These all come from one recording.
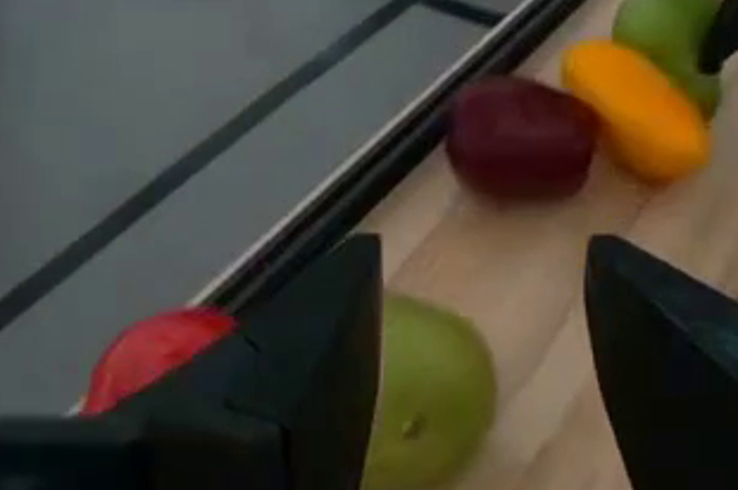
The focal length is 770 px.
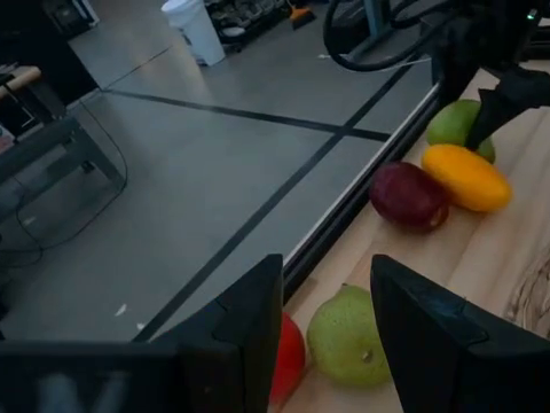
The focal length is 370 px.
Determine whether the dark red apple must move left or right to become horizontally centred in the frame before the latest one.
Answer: left
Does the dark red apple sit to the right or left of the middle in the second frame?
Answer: right
